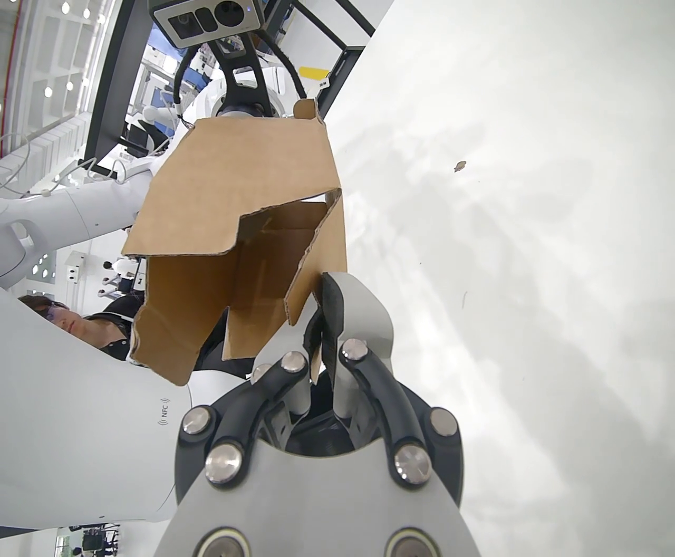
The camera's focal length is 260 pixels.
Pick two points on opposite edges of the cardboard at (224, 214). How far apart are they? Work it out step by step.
Real span ≈ 14.8 cm
Edge pixels: (206, 118), (251, 356)
Span in the image = √((251 - 206)² + (356 - 118)²) = 242 px
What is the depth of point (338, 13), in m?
2.10
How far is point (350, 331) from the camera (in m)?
0.09
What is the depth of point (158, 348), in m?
0.10
